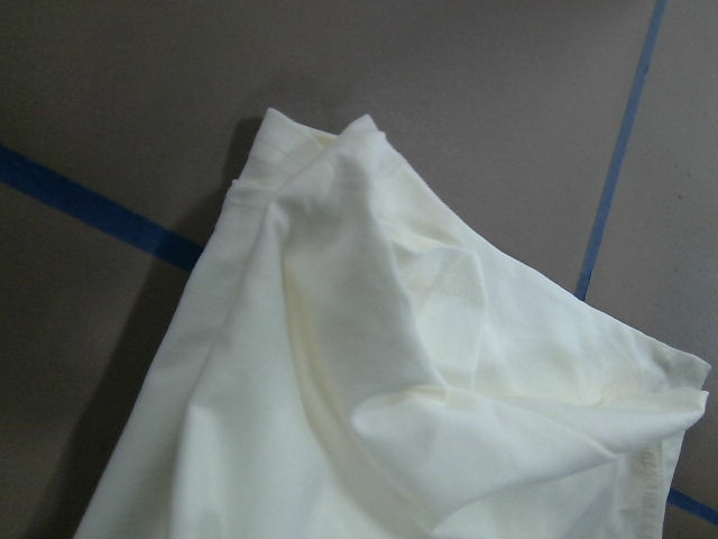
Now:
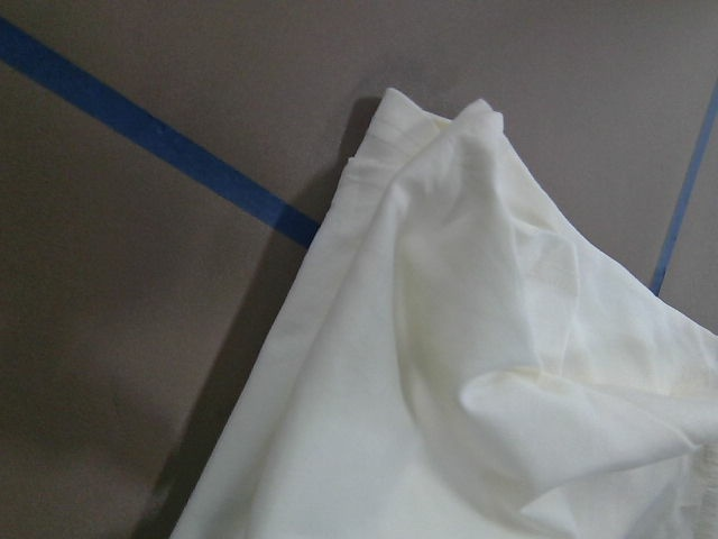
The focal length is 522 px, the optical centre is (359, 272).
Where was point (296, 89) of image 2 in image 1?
[173, 113]
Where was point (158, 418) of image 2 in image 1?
[31, 456]
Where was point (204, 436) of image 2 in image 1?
[85, 472]
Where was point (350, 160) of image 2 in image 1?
[234, 182]
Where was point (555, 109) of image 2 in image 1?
[462, 120]
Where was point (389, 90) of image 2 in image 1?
[270, 110]
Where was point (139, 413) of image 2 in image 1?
[10, 453]
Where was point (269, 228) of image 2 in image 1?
[149, 256]
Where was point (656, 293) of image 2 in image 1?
[582, 297]
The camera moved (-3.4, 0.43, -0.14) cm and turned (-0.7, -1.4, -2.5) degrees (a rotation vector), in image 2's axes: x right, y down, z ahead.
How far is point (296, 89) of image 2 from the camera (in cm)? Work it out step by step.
Same point in image 1: (173, 113)
Lens distortion: small
With the camera's turn undone = (173, 113) rotated by (0.7, 1.4, 2.5) degrees = (194, 100)
Shift in x = 194 − 296 = -102 px
Pixels from centre = 194 − 359 = -165 px
Depth = (focal length × move right − pixels from centre × move ahead) / shift = (522 × (-3.4) − (-165) × (-0.14)) / (-102) = (-1774.8 − 23.1) / (-102) = -1797.9 / (-102) = 17.6 cm
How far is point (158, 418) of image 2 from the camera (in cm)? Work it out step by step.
Same point in image 1: (31, 456)
Lens distortion: small
With the camera's turn undone = (31, 456) rotated by (0.7, 1.4, 2.5) degrees = (42, 432)
Shift in x = 42 − 158 = -116 px
Pixels from centre = 42 − 359 = -317 px
Depth = (focal length × move right − pixels from centre × move ahead) / shift = (522 × (-3.4) − (-317) × (-0.14)) / (-116) = (-1774.8 − 44.38) / (-116) = -1819.18 / (-116) = 15.7 cm
